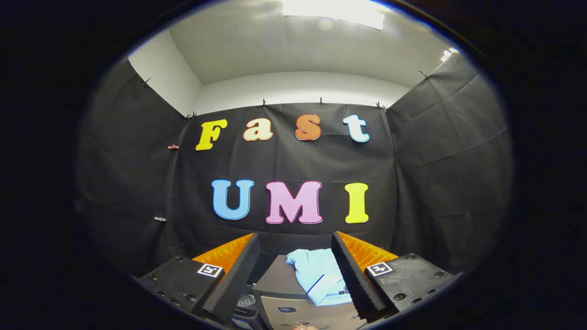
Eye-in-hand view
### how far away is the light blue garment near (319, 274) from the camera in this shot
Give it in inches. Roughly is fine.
12 inches.

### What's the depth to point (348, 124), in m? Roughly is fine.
1.08 metres.

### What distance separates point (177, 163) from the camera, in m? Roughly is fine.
1.02 metres.

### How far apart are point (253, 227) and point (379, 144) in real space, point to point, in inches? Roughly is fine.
44 inches.

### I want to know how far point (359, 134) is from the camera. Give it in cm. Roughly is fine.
105 centimetres.

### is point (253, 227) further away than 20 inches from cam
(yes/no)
Yes.

